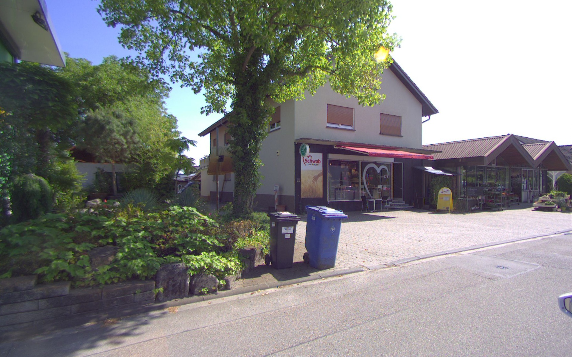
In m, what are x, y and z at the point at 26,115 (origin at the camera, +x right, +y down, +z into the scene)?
(-6.17, -1.49, 6.91)

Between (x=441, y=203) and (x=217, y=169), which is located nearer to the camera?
(x=217, y=169)

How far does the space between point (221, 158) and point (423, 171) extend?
16.6 meters

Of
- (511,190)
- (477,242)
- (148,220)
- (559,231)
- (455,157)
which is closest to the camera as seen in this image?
(148,220)

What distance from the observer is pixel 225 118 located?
8758mm

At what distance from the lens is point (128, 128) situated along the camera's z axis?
55.9 ft

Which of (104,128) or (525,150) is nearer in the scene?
(104,128)

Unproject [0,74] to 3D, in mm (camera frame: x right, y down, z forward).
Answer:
(-6175, -2183, 6290)

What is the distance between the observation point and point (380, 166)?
19.4 metres

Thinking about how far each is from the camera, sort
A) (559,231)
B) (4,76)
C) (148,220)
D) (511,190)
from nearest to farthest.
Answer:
(148,220), (4,76), (559,231), (511,190)

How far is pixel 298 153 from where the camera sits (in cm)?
1494

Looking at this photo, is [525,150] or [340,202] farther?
[525,150]

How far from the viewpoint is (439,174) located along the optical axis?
1812 centimetres

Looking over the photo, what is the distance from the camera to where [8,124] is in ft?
18.2

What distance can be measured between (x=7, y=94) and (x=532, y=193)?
1220 inches

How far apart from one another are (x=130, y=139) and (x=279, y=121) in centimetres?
908

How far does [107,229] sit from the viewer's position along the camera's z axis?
187 inches

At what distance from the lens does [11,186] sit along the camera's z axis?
17.2 feet

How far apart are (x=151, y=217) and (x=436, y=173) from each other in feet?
56.7

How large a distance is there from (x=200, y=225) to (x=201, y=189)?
90.0 feet

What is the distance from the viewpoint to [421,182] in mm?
19782

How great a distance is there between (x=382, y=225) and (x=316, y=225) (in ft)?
20.9

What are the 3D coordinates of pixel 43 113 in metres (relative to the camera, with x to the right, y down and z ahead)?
(-5.80, -1.54, 6.95)
